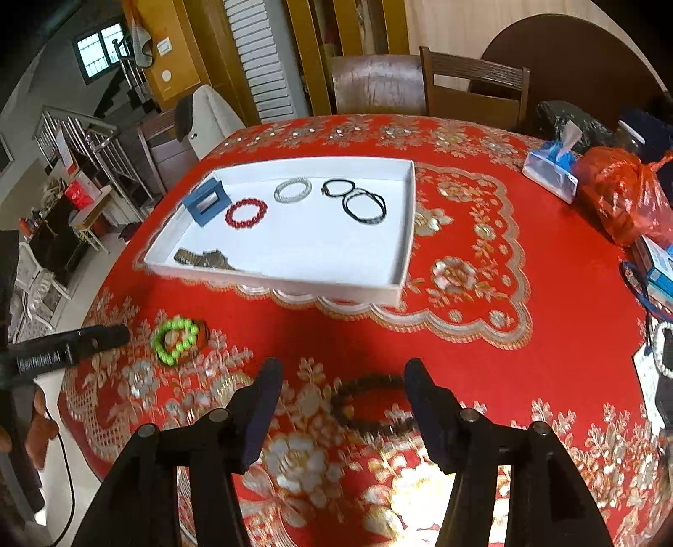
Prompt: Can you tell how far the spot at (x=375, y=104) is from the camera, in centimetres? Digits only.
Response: 78

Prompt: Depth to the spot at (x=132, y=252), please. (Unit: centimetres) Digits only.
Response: 36

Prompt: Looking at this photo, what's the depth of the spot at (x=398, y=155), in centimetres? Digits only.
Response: 38

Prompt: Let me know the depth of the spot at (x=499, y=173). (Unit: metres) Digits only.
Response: 0.33

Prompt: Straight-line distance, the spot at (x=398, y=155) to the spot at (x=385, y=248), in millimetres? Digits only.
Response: 217

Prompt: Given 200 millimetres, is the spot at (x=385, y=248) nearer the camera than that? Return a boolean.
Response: false

